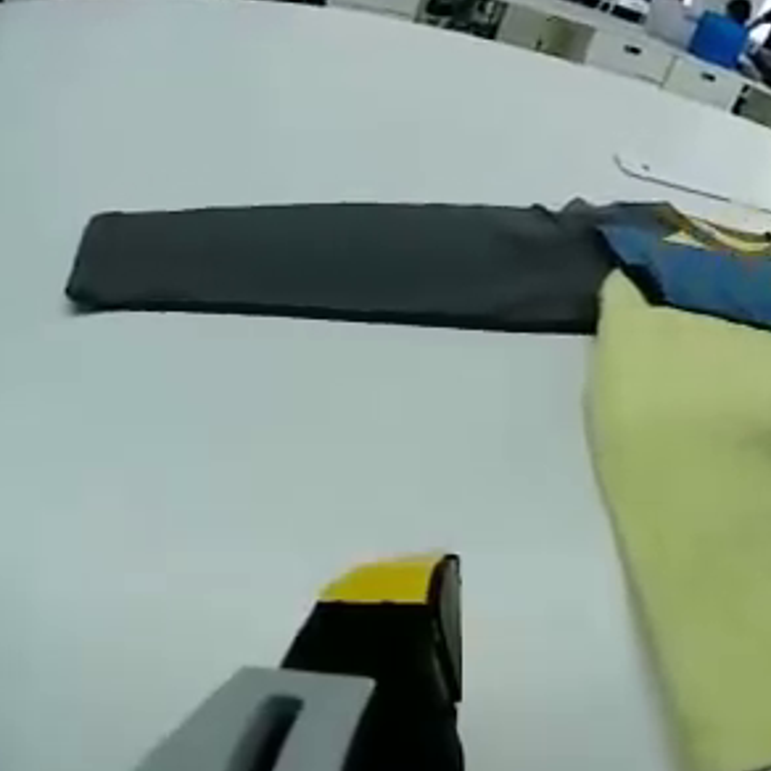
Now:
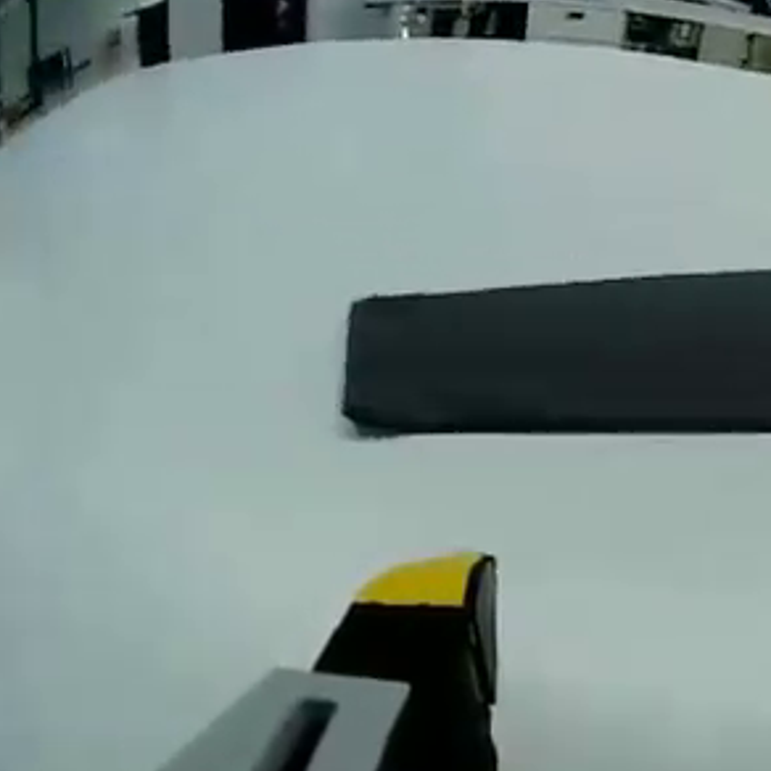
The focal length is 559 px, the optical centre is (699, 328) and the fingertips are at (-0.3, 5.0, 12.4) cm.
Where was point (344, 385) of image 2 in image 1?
[72, 273]
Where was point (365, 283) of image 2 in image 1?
[112, 202]
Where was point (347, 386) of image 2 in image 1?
[74, 273]
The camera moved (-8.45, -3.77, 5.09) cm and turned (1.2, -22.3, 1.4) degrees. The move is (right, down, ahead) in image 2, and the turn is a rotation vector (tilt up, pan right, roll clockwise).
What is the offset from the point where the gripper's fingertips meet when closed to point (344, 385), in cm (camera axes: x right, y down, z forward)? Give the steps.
Same point in image 1: (72, 273)
Lens distortion: too large to triangulate
Depth by eye ≈ 19.4 cm
Right of the camera ≈ -14.5 cm
Down from the camera ≈ 2.4 cm
Offset = (right, down, depth) - fingertips = (-14.5, 2.4, 19.4) - (-0.3, 5.0, 12.4) = (-14.2, -2.6, 7.0) cm
Between the fingers? no
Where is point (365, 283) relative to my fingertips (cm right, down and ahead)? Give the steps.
Same point in image 1: (112, 202)
Lens distortion: too large to triangulate
Depth by eye ≈ 25.7 cm
Right of the camera ≈ -17.7 cm
Down from the camera ≈ -2.4 cm
Offset = (right, down, depth) - fingertips = (-17.7, -2.4, 25.7) - (-0.3, 5.0, 12.4) = (-17.4, -7.4, 13.3) cm
Between the fingers? no
